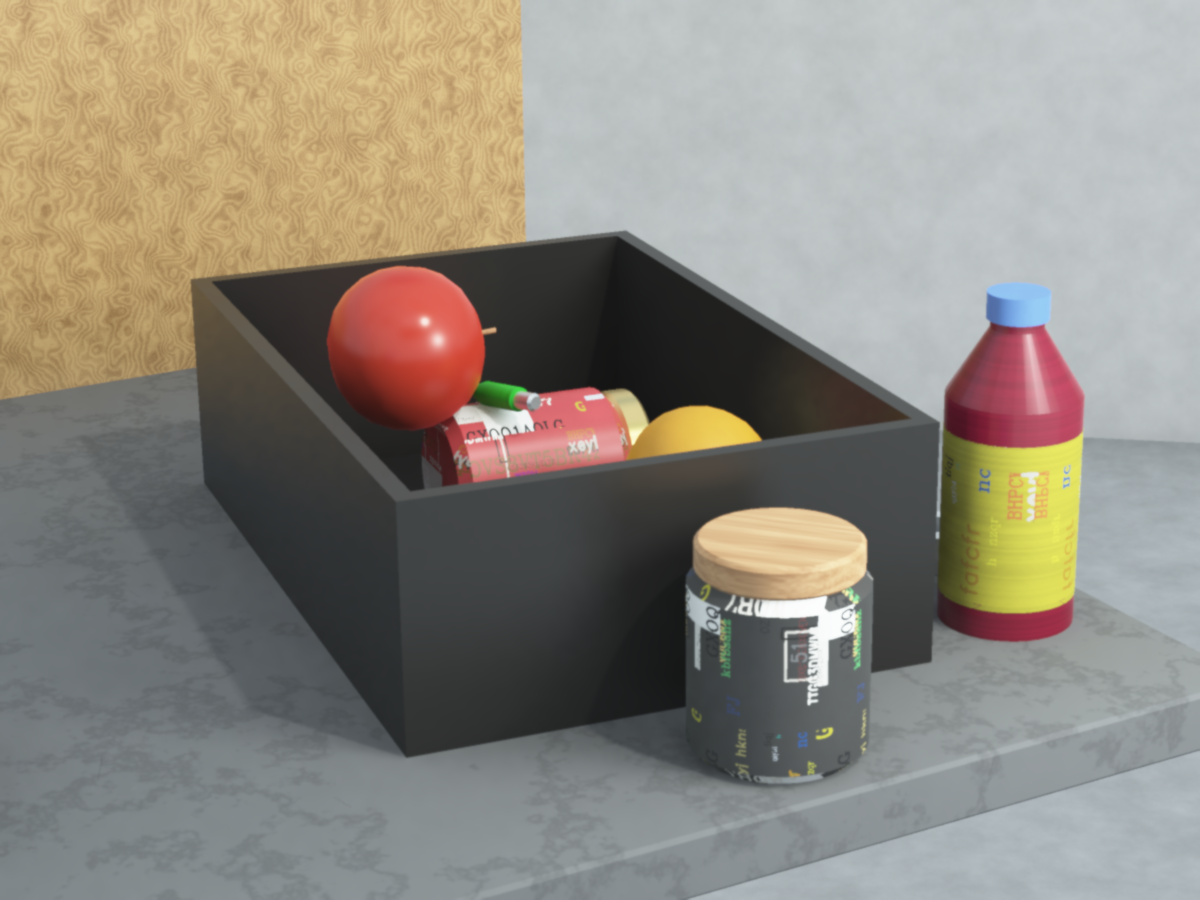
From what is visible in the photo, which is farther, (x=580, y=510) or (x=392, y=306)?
(x=392, y=306)

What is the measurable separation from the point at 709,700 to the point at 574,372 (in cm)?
45.1

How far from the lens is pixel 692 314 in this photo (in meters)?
1.404

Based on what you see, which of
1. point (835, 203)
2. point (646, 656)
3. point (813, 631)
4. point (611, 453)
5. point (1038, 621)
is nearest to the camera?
point (813, 631)

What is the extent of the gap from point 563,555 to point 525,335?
389 millimetres

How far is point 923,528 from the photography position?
1187 mm

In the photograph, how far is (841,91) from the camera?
3.669 m

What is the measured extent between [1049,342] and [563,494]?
25.8 cm

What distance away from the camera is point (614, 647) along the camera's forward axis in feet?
3.756

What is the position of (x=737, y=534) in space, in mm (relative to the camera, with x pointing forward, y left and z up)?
(1098, -59, -36)

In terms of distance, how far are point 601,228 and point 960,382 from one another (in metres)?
2.610

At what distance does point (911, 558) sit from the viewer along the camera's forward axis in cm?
119.0

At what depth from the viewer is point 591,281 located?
1497 millimetres

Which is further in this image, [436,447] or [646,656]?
[436,447]

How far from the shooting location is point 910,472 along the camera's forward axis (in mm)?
1175

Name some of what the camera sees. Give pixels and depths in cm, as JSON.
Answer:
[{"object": "jar", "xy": [778, 645], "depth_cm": 106.8}]

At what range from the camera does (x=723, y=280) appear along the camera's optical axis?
3795 mm

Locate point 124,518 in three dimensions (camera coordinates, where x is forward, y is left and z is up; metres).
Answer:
(1.404, 0.261, -0.038)
